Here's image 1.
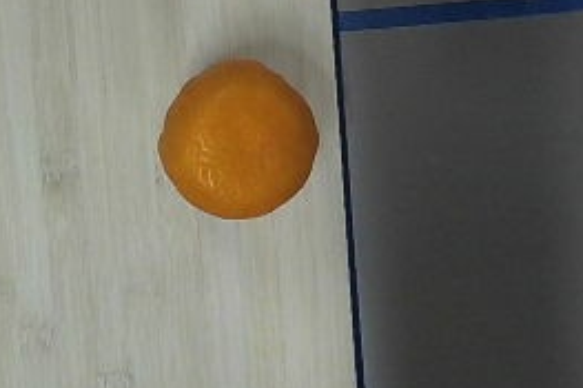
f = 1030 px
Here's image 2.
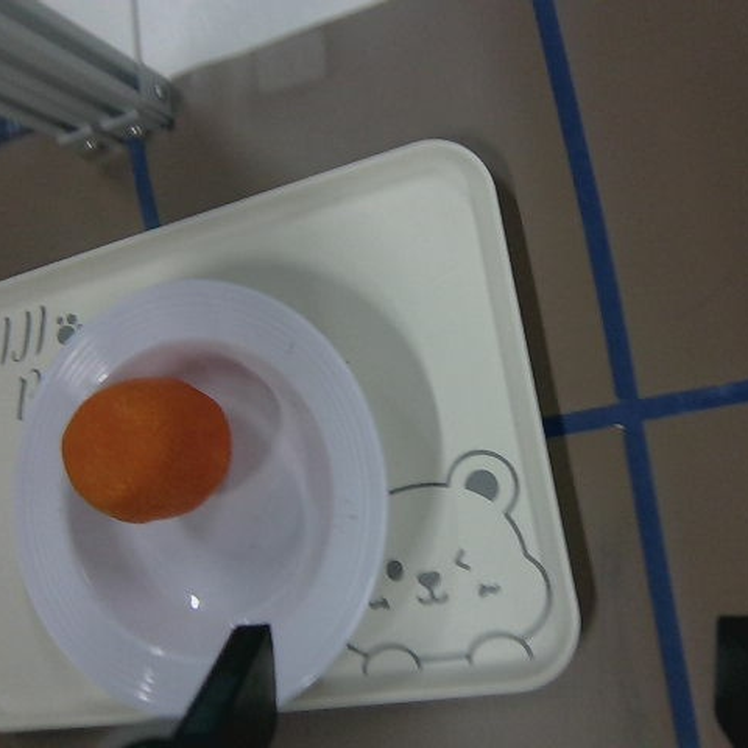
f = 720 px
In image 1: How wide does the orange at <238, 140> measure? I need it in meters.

0.071

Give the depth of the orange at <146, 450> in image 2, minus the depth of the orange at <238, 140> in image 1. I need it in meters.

-0.111

